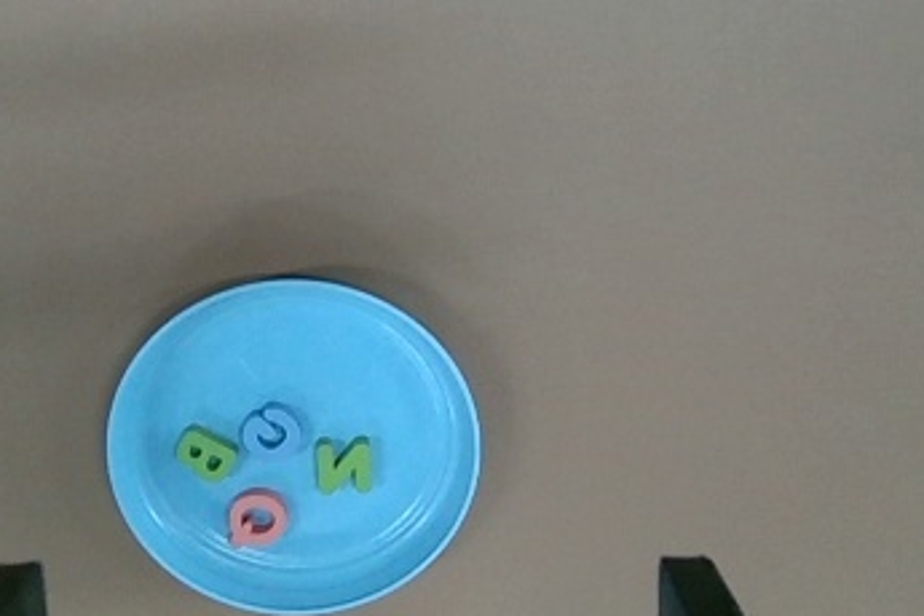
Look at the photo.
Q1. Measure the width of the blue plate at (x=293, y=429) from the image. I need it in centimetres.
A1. Something like 19.6 cm.

